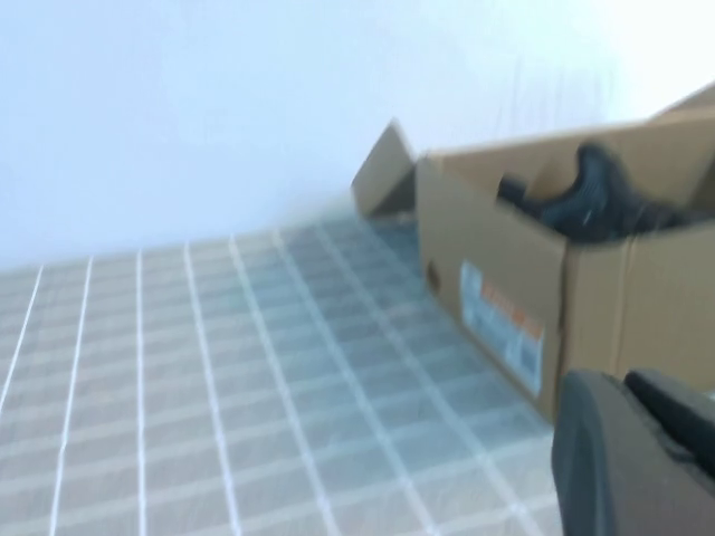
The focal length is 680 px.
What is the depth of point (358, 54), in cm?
67.2
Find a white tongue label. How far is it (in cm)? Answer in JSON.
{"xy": [497, 323], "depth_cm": 45.4}
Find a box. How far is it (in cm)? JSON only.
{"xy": [552, 306], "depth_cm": 38.1}
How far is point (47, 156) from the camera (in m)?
0.64
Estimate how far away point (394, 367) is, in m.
0.49
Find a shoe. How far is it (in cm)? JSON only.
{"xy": [601, 209], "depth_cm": 53.3}
